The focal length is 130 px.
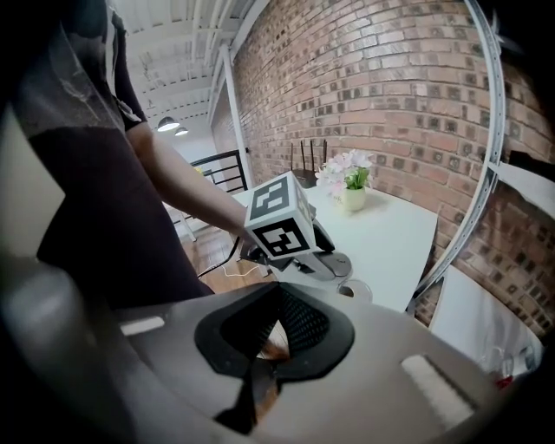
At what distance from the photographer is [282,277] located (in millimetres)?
254

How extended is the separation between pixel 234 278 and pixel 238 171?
5.247 feet

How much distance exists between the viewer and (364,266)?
24.1 cm

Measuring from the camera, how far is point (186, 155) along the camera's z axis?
3832 millimetres

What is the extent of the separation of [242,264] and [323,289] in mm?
1145

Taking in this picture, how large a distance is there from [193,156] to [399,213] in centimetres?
555.8

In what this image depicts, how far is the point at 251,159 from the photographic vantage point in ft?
6.22

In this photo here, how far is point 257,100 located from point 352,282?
5.397 feet

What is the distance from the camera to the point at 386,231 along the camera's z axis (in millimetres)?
311

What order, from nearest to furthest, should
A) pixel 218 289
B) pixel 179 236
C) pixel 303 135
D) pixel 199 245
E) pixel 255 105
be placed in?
pixel 303 135, pixel 218 289, pixel 255 105, pixel 199 245, pixel 179 236

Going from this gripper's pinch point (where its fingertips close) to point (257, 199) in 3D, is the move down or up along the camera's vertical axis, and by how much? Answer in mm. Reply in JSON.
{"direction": "up", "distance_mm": 75}

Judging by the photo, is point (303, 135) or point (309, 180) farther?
point (303, 135)

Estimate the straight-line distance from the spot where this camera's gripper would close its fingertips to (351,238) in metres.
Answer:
0.29

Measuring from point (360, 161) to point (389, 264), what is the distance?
28.8cm

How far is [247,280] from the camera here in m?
1.06

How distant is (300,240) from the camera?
13.9 cm

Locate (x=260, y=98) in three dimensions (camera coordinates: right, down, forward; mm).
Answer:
(-203, -1197, 1032)

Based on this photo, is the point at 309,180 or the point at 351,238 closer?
the point at 351,238

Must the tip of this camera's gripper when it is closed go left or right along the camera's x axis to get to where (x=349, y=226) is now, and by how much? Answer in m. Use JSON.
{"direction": "right", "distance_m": 0.208}

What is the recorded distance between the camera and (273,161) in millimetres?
1322

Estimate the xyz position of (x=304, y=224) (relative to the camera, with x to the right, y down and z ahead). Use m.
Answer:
(0.024, 0.006, 0.128)

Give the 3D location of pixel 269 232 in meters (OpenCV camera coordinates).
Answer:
(-0.012, 0.016, 0.139)

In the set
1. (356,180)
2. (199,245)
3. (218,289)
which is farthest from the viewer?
(199,245)

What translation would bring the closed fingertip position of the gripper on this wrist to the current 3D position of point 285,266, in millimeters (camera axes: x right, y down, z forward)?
(14, 18, 79)

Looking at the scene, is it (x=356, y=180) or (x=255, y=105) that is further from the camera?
(x=255, y=105)

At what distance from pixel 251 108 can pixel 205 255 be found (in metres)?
1.82

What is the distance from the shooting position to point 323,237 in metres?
0.25
